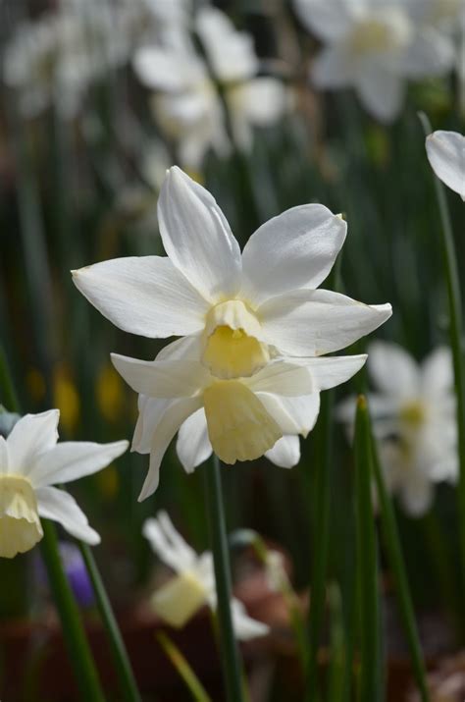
Q: The white daffodil flower at (234, 284) is bigger or the daffodil petal at (143, 296) is bigger?
A: the white daffodil flower
Q: The flower center cup at (237, 422) width?
A: 1.6 cm
Q: I'm curious how wide the daffodil petal at (143, 296) is.
A: 1.5 cm
Q: Where along the depth axis is the daffodil petal at (143, 296), counting from the camera?
A: 25.7 cm
Q: Please tell me the depth of the white daffodil flower at (234, 284) as seen from the camera.
A: 26.1 cm
